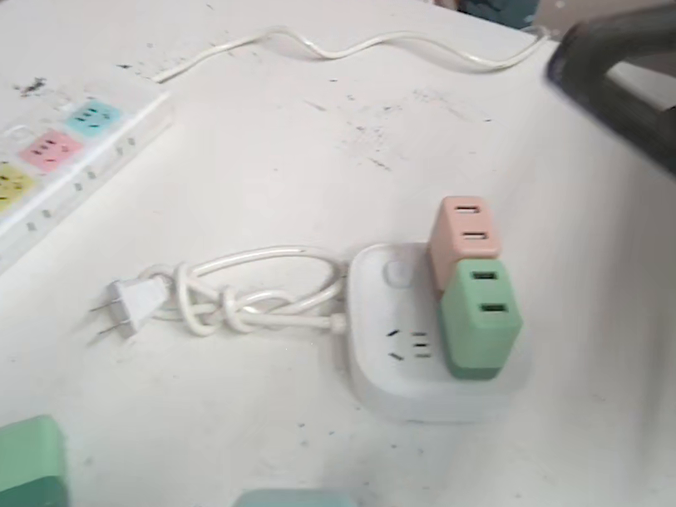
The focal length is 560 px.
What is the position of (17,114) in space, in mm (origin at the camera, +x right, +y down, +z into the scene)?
(-273, -111, 448)

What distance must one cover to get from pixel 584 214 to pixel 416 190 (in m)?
0.123

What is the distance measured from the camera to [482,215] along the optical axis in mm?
311

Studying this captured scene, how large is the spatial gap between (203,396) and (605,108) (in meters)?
0.246

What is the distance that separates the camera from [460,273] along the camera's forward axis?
0.938ft

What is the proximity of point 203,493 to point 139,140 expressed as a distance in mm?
254

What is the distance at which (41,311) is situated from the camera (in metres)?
0.337

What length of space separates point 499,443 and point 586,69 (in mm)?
225

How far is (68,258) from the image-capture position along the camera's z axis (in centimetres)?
36.4

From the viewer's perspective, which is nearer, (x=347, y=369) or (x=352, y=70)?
(x=347, y=369)

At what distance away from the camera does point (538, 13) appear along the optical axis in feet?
2.054

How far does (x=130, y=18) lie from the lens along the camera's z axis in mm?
550

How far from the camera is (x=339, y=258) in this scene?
380 millimetres

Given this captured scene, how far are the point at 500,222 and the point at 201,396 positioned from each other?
0.240m

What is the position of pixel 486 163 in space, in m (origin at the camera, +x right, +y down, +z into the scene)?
(0.117, -0.069, 0.455)

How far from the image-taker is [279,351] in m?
0.337

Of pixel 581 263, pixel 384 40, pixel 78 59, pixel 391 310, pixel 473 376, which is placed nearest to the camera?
pixel 473 376

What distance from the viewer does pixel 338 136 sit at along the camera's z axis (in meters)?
0.462

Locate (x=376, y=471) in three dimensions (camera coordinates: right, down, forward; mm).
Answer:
(18, 104, 300)

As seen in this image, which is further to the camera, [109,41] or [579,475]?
[109,41]

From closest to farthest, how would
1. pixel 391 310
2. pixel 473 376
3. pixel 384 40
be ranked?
1. pixel 473 376
2. pixel 391 310
3. pixel 384 40

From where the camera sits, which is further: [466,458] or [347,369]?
[347,369]

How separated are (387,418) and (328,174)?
0.612 feet
